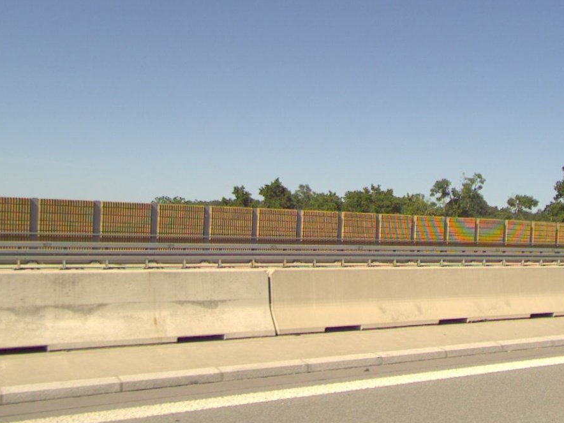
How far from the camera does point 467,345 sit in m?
7.90

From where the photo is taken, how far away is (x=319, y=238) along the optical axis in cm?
2590

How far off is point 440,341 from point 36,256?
633 inches

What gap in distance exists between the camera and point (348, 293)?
8.59m

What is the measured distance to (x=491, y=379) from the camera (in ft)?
20.7

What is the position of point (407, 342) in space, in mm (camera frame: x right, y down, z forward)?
(1529, 1544, 7600)

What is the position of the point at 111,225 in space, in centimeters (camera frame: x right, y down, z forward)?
(-582, 48, 2157)

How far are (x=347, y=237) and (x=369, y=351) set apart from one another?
19448 millimetres

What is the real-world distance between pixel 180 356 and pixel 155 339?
0.74 metres

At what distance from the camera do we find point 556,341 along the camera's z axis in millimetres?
8582

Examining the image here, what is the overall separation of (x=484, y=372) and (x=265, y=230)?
18.3 meters

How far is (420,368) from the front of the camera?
674 centimetres

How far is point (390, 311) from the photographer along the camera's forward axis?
8.78m

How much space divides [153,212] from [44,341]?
16153 mm

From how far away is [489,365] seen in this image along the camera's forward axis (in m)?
6.96

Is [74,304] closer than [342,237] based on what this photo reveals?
Yes

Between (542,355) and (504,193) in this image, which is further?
(504,193)

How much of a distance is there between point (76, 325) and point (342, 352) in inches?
115

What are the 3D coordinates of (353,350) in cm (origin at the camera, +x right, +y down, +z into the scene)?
(82, 153, 714)

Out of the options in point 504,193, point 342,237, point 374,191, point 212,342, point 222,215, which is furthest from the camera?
point 374,191

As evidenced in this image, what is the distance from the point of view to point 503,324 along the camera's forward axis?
353 inches

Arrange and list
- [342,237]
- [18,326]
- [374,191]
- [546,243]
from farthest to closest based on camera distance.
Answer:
[374,191]
[546,243]
[342,237]
[18,326]
